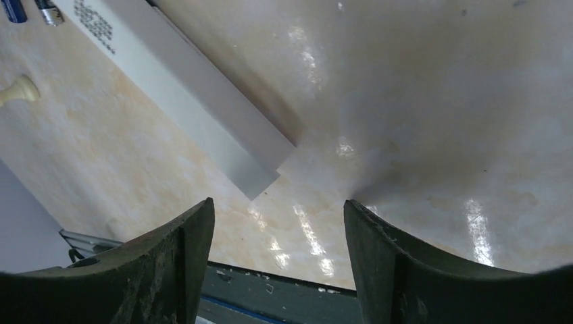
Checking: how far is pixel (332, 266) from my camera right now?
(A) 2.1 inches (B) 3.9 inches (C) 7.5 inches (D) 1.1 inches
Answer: C
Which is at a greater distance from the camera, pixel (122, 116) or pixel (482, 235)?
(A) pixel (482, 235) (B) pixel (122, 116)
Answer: B
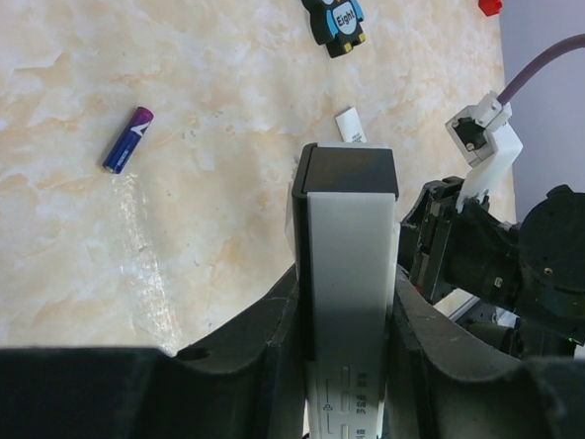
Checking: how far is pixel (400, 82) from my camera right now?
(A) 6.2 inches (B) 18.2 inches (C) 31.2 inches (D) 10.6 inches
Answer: B
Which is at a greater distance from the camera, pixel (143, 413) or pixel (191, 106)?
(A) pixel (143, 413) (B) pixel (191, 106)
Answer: B
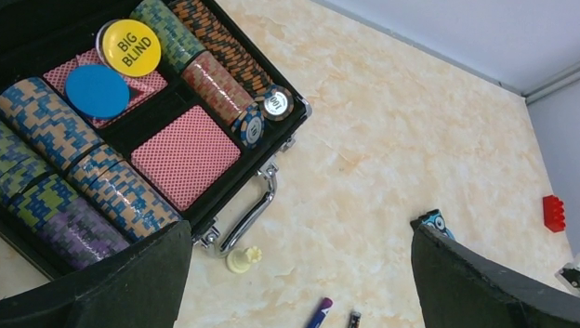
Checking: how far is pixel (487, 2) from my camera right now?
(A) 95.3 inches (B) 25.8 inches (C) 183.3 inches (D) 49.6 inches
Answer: B
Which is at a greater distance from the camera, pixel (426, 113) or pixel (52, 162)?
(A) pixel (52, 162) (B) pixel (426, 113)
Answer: B
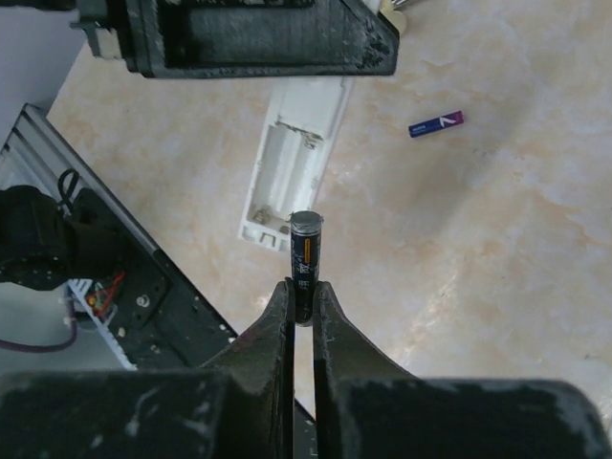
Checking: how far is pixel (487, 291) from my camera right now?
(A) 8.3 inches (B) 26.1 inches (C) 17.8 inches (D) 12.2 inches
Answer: D
